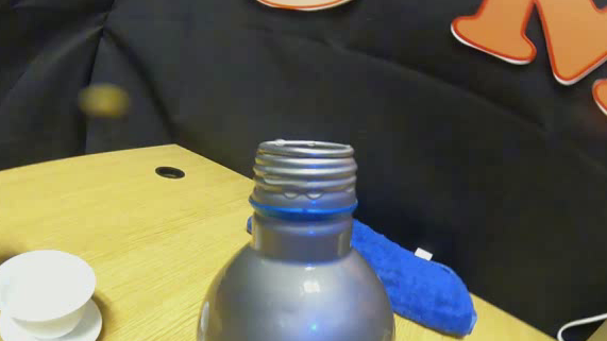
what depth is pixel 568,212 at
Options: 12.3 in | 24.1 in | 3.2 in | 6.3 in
12.3 in
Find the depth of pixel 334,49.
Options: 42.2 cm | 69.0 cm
42.2 cm
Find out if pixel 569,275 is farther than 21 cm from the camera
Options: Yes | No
Yes
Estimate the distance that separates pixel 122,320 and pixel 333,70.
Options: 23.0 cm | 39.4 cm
39.4 cm
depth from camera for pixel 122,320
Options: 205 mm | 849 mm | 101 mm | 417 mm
205 mm
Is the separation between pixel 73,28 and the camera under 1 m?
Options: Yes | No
Yes
